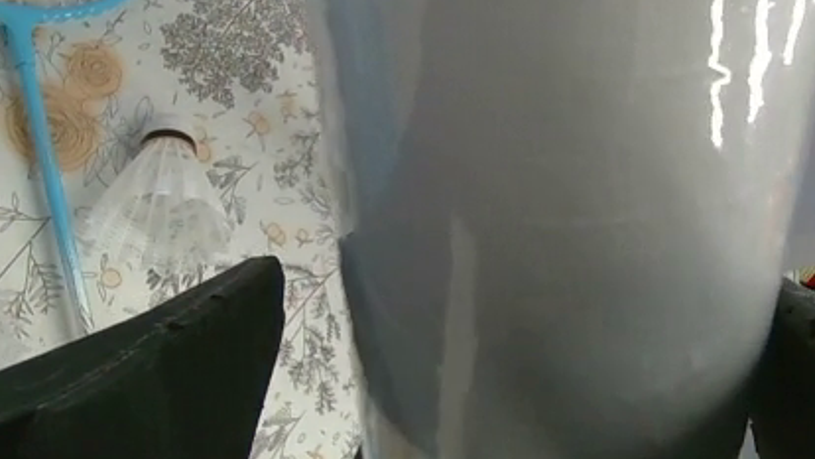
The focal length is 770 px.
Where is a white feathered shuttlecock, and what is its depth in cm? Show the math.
Location: (160, 219)
Endpoints: (120, 173), (226, 244)
Span in pixels = √((226 − 120)² + (244 − 173)²) = 128 px
True span ≈ 6.9 cm
Distance = focal length × true span ÷ span in pixels = 770 × 6.9 ÷ 128 = 41.5 cm
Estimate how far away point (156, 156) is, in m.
0.374
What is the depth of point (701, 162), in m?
0.083
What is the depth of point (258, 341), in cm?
13.5
